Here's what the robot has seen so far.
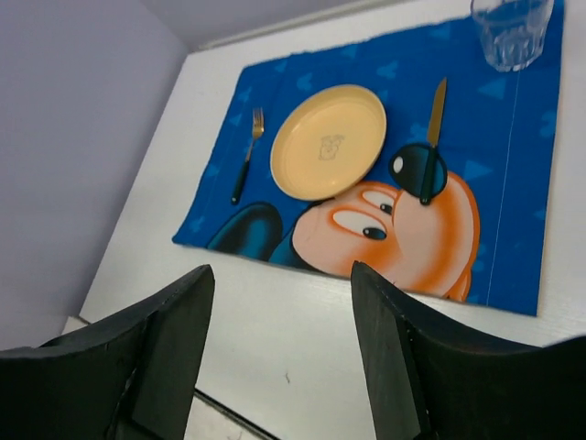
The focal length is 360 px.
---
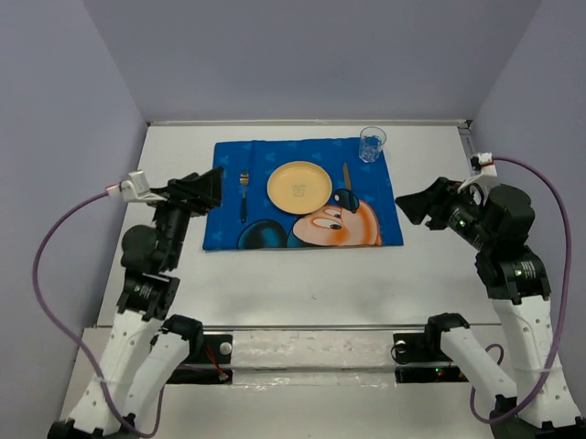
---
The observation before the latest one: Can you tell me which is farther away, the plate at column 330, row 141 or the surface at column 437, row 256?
The plate at column 330, row 141

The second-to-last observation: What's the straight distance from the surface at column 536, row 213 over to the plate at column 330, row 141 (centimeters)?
30.1 cm

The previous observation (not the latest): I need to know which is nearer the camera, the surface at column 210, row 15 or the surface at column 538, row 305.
The surface at column 538, row 305

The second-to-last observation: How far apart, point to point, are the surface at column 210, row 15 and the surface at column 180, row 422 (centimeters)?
91.9 cm

